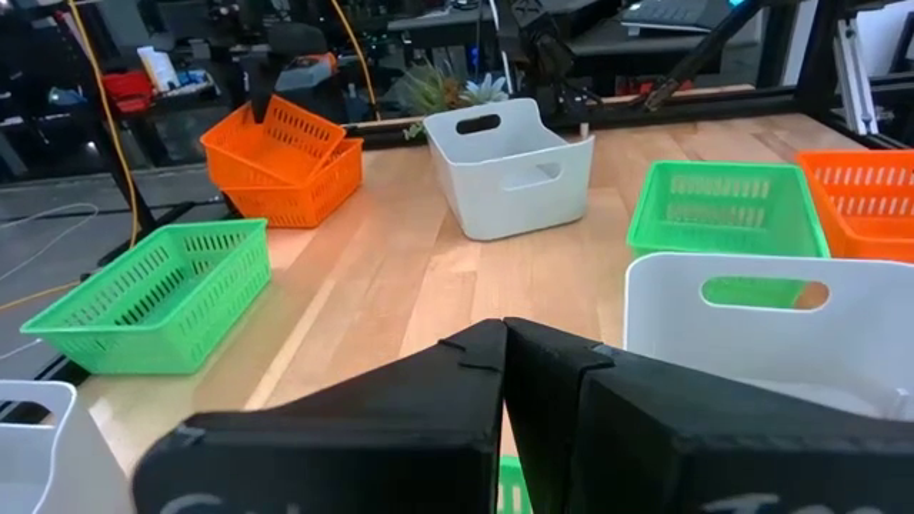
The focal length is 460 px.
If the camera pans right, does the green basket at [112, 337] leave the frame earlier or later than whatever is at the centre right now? Earlier.
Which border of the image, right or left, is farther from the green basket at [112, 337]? Right.
